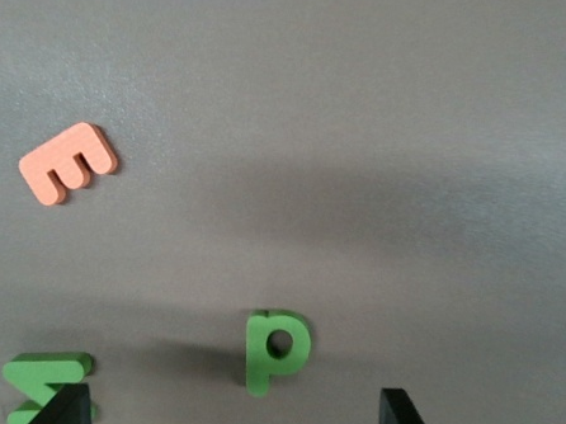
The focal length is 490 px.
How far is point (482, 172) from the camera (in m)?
0.189
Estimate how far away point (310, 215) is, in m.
0.191
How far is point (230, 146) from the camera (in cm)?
18.7
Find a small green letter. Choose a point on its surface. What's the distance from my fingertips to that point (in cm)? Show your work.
Where the fingertips would meet: pixel (235, 411), depth ≈ 16.4 cm
Small green letter: pixel (264, 362), depth ≈ 19.0 cm
Ahead = object depth - fingertip depth = 19.0 - 16.4 = 2.6 cm
Right of the fingertips ≈ 0.9 cm
Down from the fingertips ≈ -0.9 cm
Total distance = sqrt(ahead^2 + right^2 + down^2) = sqrt(2.6^2 + 0.9^2 + (-0.9)^2) = 2.9 cm
